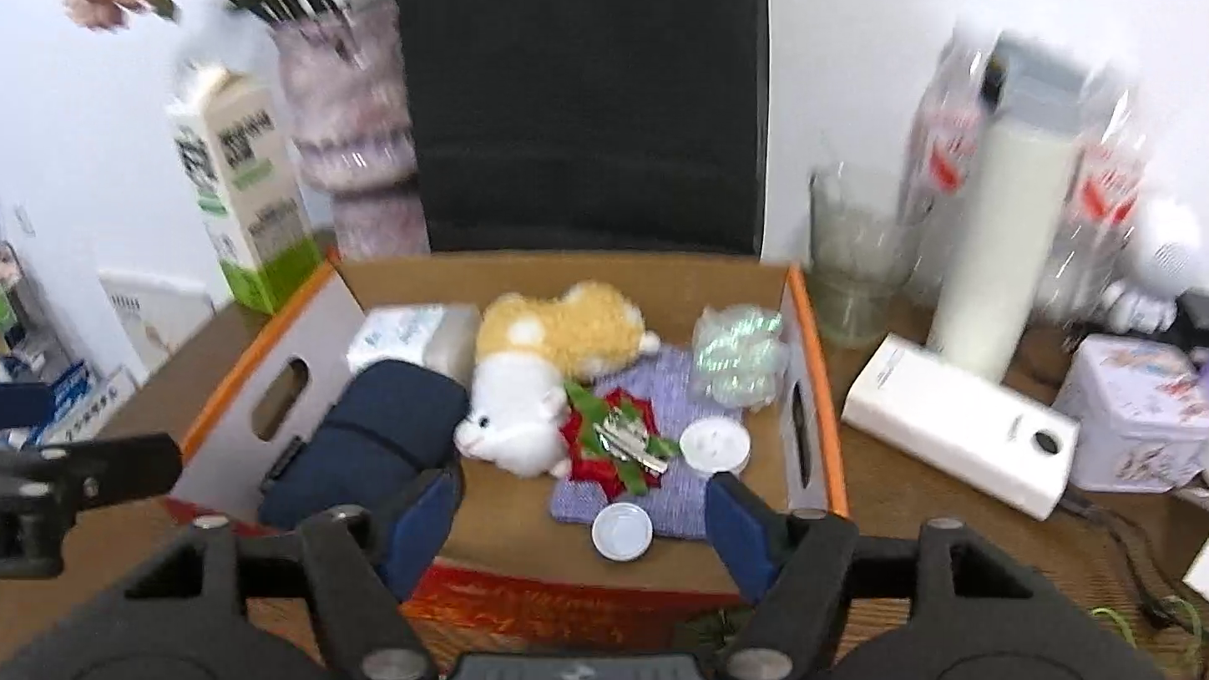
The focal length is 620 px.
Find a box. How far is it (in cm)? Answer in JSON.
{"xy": [228, 139], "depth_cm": 41.8}
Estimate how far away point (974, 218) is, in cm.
30.6
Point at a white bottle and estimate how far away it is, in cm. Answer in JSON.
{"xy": [1030, 146], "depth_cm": 25.5}
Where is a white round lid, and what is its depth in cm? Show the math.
Pixel: (622, 530)
Opposite edges: (605, 557), (638, 507)
Span in the image = √((638 - 605)² + (557 - 507)²) = 60 px
Physical span ≈ 3.0 cm
Distance = focal length × physical span / span in the image = 620 × 3.0 / 60 = 31.0 cm
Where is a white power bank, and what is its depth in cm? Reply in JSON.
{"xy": [979, 433], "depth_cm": 30.1}
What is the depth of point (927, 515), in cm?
29.5
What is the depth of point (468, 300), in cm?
42.1
